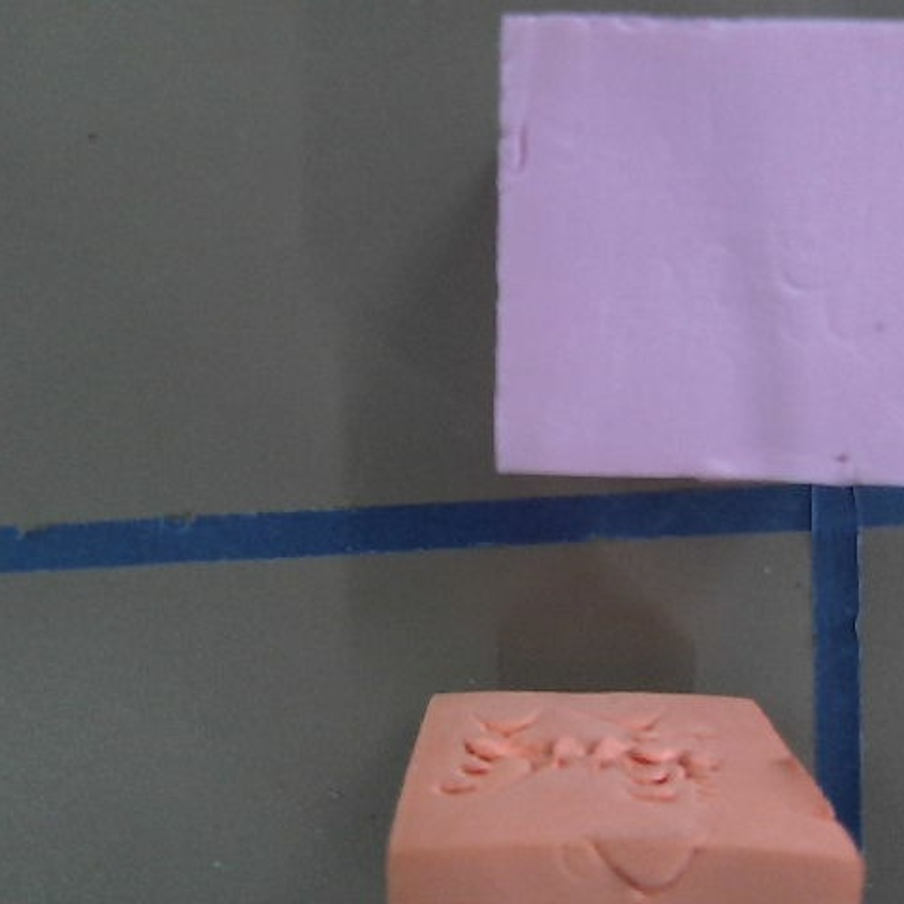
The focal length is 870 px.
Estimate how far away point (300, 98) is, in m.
0.169
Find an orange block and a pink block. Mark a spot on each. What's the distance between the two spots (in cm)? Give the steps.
Orange block: pixel (543, 799), depth ≈ 12.1 cm
Pink block: pixel (739, 198), depth ≈ 11.4 cm
Offset across the image ≈ 8.5 cm
Depth offset = 12.1 − 11.4 = 0.7 cm
Distance = √(offset across the image² + depth offset²) = √(8.5² + 0.7²) = 8.5 cm
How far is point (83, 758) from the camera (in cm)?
18.4
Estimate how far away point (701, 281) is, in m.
0.115
